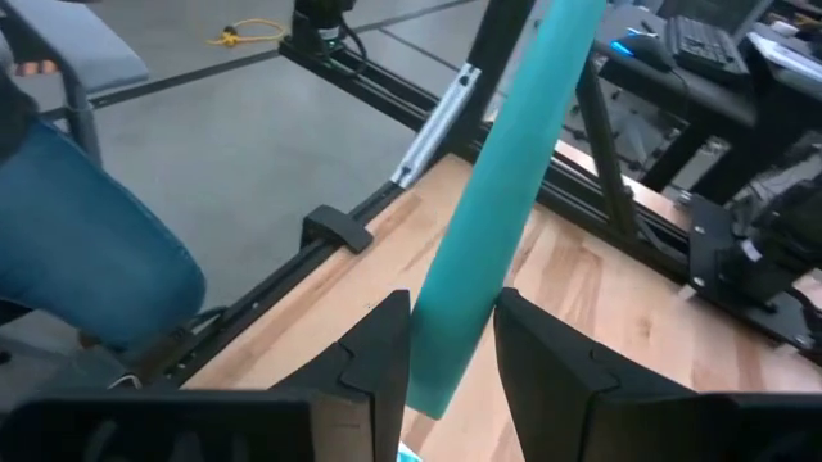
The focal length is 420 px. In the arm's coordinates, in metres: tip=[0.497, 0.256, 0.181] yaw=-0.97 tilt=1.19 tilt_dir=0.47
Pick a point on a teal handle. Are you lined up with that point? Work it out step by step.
Teal handle: at (506, 193)
Spot straight below the gripper: (452, 305)
Gap right in the picture ~ 0.003 m
Gap up in the picture ~ 0.013 m
Picture right, in the arm's axes = (cos(yaw), sin(yaw)) = (cos(-0.97), sin(-0.97)) = (0.565, -0.825)
Picture up, in the arm's axes = (-sin(yaw), cos(yaw)) = (0.825, 0.565)
Move = gap right * picture right + gap up * picture up = 0.003 * (0.565, -0.825) + 0.013 * (0.825, 0.565) = (0.012, 0.005) m
New position = tip + move = (0.497, 0.256) + (0.012, 0.005) = (0.509, 0.261) m
Length of the move = sqrt(0.012**2 + 0.005**2) = 0.013 m
Lined up (within 0.02 m)? 0.013 < 0.02, so yes
